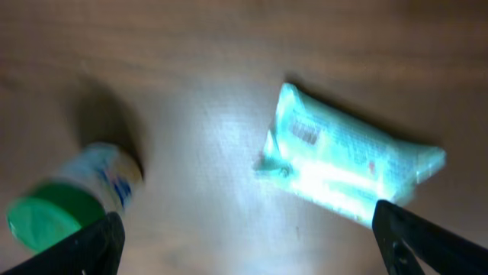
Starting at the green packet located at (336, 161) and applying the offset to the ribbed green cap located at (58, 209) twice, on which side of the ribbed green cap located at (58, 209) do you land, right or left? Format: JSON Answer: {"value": "left"}
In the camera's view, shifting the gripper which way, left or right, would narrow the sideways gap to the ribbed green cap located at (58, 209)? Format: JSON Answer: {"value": "left"}
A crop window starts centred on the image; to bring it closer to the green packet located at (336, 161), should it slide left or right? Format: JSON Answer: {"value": "right"}
